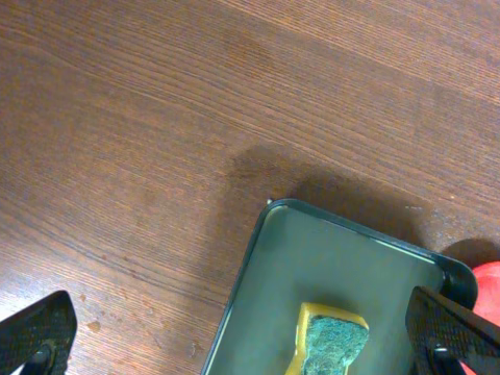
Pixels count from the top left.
Operator: Work out how the tool tip must move in its own frame to touch the sponge.
Robot: That's 74 mm right, 158 mm down and 130 mm forward.
